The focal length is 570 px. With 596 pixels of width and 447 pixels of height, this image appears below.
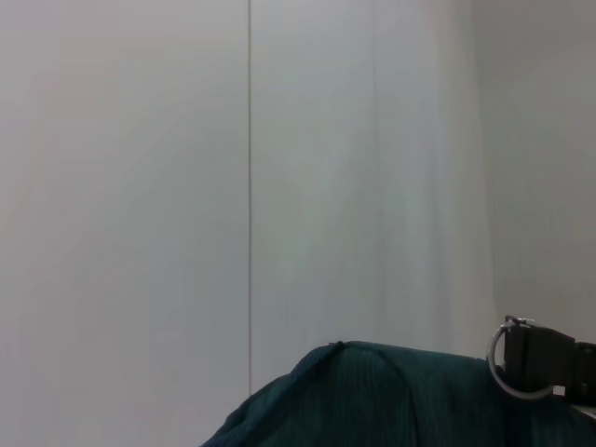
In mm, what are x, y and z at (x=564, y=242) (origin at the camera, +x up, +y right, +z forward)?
(-42, 691, 1450)

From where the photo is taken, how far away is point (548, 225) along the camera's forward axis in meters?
1.474

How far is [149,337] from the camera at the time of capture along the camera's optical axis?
504 millimetres

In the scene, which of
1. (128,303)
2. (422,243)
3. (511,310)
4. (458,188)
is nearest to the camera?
(128,303)

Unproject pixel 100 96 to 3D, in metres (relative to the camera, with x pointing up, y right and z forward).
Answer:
(0.111, -0.164, 0.489)

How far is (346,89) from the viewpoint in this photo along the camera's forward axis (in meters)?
0.886

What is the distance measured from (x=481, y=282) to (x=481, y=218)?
174 millimetres

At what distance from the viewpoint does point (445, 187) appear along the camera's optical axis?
1.241m

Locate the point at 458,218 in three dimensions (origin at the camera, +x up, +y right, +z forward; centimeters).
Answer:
(1.8, 38.0, 129.8)

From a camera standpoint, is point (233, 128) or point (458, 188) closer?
point (233, 128)

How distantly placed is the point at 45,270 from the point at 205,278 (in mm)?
174

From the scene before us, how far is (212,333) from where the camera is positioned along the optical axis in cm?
57.2

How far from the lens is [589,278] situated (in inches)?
55.58

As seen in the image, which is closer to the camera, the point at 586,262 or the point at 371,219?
the point at 371,219

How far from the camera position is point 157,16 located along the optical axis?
559 millimetres

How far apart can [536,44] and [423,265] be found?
0.849m

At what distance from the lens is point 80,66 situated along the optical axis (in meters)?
0.477

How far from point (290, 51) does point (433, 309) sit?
59.0 centimetres

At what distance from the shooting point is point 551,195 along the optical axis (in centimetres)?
148.0

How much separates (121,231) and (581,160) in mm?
1317

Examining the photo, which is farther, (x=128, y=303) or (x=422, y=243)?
(x=422, y=243)

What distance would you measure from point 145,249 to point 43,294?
0.347 feet

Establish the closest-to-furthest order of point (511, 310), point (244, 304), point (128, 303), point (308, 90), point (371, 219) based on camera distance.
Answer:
point (128, 303) → point (244, 304) → point (308, 90) → point (371, 219) → point (511, 310)
